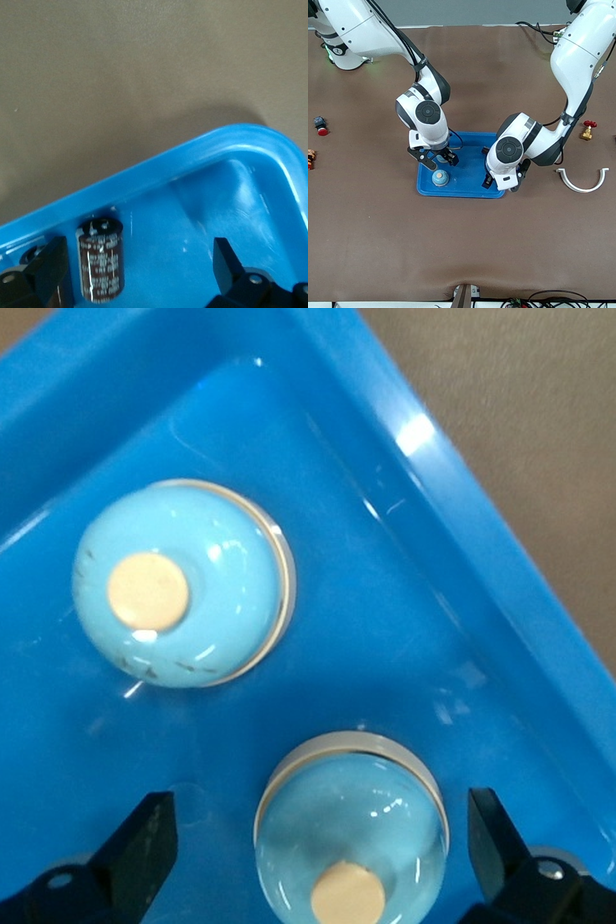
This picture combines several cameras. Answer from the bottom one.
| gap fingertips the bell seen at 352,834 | 2.9 cm |
